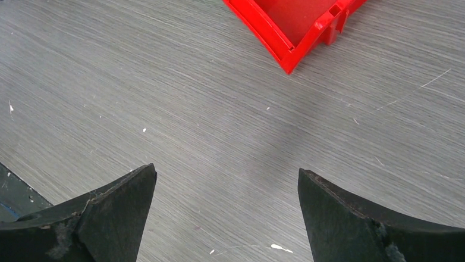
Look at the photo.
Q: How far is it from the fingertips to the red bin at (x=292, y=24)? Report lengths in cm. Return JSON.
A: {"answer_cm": 21.9}
